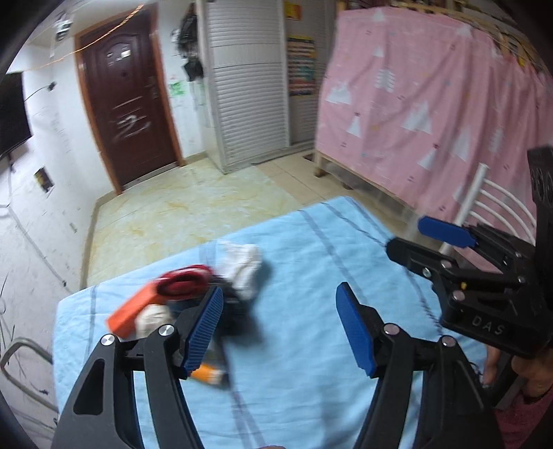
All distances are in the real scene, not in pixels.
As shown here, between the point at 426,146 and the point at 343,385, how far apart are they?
4.215 ft

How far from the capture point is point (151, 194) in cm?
182.4

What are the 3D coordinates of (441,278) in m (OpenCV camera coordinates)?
(0.092, 0.024, 0.092)

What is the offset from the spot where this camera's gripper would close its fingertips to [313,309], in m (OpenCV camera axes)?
(0.040, 0.048, 0.096)

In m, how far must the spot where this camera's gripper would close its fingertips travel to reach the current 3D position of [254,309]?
0.114

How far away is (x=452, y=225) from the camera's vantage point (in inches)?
5.61

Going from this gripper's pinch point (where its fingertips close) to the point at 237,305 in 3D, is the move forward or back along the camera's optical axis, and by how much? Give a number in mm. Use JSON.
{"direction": "forward", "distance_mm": 82}

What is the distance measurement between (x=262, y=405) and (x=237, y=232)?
0.233m

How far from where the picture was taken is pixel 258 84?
153.6 cm

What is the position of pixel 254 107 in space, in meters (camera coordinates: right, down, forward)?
(-0.207, -1.171, 1.674)

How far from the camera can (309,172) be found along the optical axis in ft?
6.314

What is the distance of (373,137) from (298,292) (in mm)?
1339

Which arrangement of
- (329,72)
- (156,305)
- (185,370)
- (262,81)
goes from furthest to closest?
1. (262,81)
2. (329,72)
3. (156,305)
4. (185,370)

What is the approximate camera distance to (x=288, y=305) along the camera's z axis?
0.761ft

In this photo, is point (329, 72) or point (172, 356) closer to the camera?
point (172, 356)

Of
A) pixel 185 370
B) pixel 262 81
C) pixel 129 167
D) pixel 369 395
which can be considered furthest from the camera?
pixel 129 167

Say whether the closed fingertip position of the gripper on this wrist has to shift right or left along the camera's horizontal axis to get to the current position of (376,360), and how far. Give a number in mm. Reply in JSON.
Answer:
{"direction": "right", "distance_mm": 37}

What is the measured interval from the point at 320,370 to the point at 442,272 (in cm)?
14.9

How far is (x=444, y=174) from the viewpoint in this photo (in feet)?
2.917

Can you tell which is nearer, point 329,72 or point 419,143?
point 419,143

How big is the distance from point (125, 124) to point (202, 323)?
8.105 ft

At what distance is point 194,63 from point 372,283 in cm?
183.4

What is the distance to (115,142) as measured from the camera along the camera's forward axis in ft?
5.270

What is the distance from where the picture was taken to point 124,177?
189.1 centimetres

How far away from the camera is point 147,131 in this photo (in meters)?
1.770

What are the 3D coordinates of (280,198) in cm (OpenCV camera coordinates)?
(2.0, -29.1, 164.3)

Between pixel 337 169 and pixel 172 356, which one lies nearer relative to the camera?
pixel 172 356
